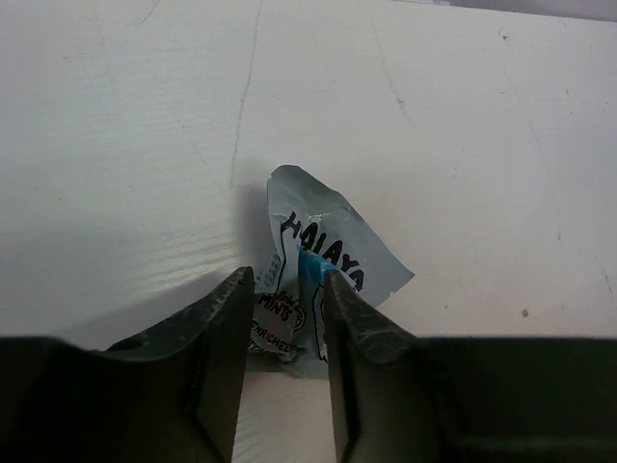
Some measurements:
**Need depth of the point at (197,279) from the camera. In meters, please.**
0.159 m from the camera.

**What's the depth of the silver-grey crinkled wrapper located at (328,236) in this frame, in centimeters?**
Its depth is about 15.5 cm.

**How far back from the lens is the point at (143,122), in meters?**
Somewhere near 0.159 m.

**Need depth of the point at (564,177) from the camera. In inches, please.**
Its depth is about 11.6 in.

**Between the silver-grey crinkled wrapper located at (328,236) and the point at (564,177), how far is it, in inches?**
Approximately 9.7 in.

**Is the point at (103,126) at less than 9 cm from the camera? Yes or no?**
No

